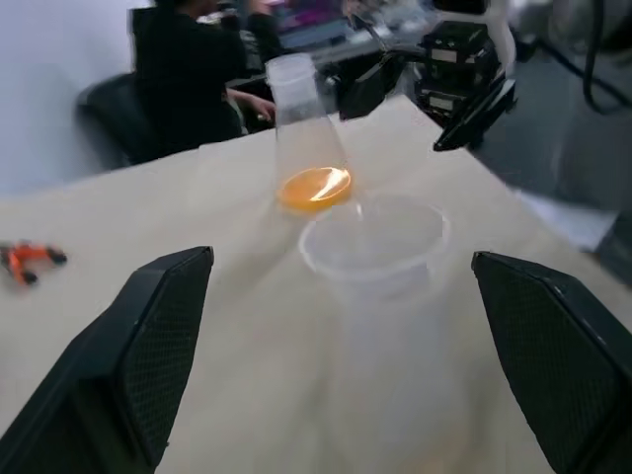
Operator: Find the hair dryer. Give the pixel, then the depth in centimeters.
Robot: Not in the image
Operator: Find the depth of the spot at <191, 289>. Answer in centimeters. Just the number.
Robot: 8.3
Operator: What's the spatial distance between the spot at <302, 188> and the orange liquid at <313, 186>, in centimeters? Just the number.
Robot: 1.4
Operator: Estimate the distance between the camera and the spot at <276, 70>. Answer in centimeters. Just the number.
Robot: 43.5
